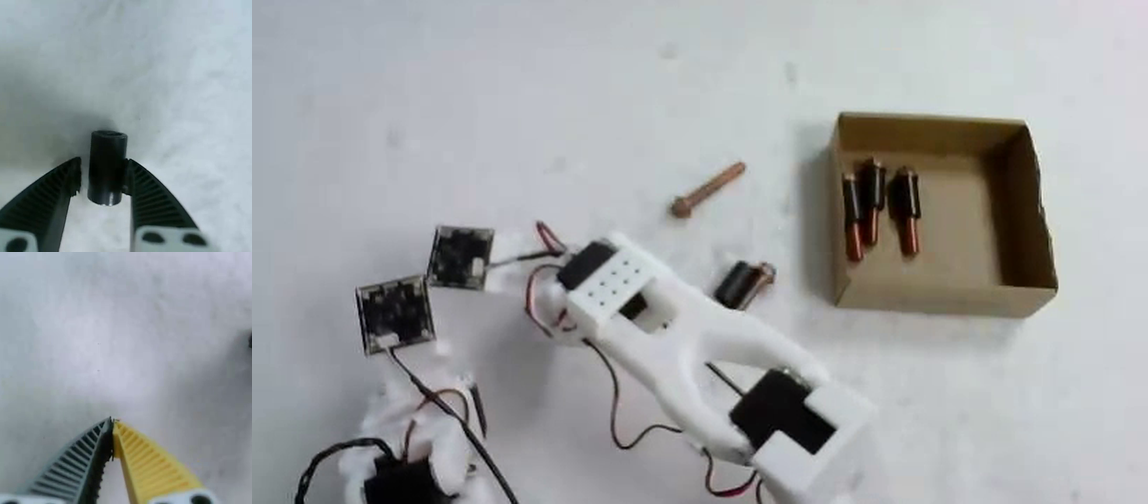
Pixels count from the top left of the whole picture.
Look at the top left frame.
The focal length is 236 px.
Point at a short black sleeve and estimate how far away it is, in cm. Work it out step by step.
Location: (107, 163)
Edge pixels: (89, 167), (124, 169)
Apparent size = √((124 − 89)² + (169 − 167)²) = 35 px
True size ≈ 1.8 cm
Distance from the camera = focal length × true size ÷ apparent size = 236 × 1.8 ÷ 35 = 12.1 cm
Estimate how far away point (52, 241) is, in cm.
9.1
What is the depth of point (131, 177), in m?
0.111
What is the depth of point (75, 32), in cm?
13.2
